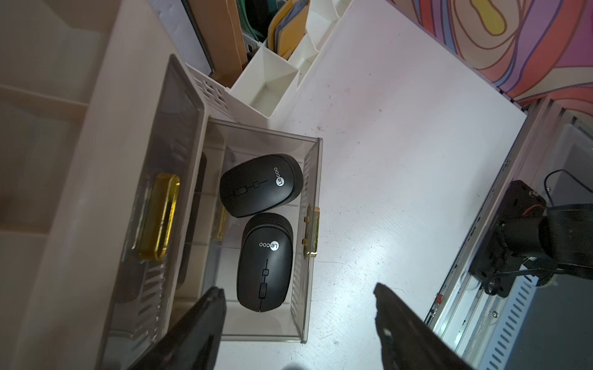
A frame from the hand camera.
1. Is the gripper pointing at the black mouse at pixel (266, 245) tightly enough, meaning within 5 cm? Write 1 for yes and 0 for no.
0
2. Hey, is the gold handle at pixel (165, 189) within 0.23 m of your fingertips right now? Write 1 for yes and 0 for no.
1
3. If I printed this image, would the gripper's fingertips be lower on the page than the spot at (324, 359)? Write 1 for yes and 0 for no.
0.
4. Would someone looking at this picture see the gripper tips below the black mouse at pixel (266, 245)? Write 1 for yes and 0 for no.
1.
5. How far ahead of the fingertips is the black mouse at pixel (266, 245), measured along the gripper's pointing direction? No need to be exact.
About 11 cm, forward only.
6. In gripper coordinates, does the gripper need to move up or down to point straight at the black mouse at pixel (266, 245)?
It's down.
